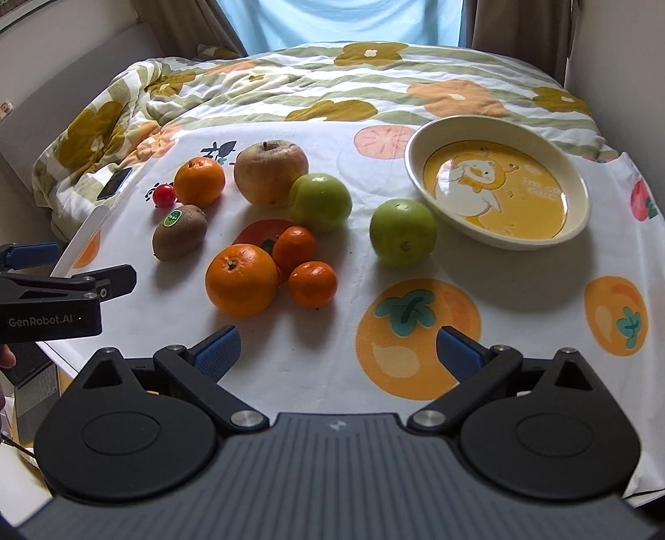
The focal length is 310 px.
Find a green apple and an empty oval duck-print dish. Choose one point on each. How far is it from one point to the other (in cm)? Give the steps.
Green apple: pixel (402, 237), depth ≈ 21.9 cm
Empty oval duck-print dish: pixel (496, 181), depth ≈ 28.7 cm
Gap across the image ≈ 13.7 cm
Depth gap = 28.7 − 21.9 = 6.8 cm
Total distance = √(gap across the image² + depth gap²) = √(13.7² + 6.8²) = 15.3 cm
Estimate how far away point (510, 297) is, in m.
0.217
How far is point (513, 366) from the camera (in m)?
0.074
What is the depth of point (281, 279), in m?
0.245
